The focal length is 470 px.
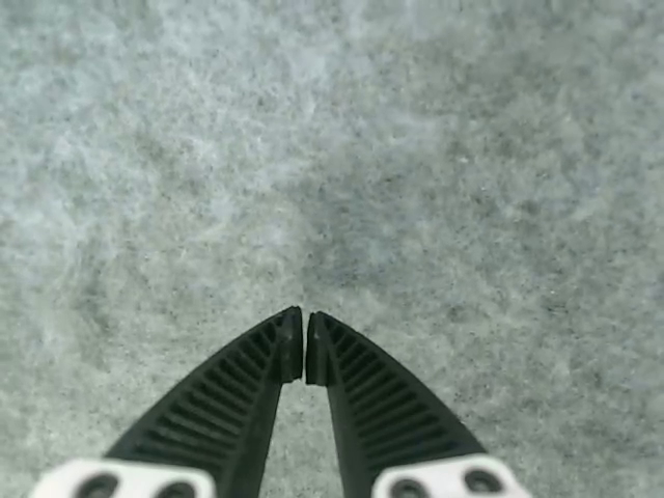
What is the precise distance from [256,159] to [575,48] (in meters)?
0.09

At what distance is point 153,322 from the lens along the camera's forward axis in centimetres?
14.1

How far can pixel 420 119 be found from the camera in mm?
128

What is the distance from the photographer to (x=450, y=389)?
14.3 cm

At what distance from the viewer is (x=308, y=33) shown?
0.13 metres

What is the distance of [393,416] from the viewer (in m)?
0.09

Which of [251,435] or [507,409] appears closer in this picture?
[251,435]

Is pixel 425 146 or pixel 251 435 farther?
pixel 425 146

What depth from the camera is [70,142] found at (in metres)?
0.13

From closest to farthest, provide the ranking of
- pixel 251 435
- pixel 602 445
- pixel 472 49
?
pixel 251 435, pixel 472 49, pixel 602 445

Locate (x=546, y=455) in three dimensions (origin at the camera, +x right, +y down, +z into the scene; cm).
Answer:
(6.8, 6.6, 14.7)

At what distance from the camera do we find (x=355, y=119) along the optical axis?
0.423 ft

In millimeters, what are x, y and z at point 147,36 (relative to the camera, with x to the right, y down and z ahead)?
(-48, -56, 127)

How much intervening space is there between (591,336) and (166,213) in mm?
129

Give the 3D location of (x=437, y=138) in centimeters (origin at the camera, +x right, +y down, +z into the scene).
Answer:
(3.0, -2.9, 12.9)

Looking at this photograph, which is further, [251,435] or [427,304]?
[427,304]

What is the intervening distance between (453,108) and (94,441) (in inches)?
5.76

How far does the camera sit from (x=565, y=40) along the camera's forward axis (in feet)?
0.41

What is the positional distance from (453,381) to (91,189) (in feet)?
0.39

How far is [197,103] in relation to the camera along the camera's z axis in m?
0.13

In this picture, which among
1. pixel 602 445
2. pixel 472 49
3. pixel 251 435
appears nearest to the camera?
pixel 251 435

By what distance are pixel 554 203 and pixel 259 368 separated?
0.303 feet

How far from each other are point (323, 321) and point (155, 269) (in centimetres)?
5.4
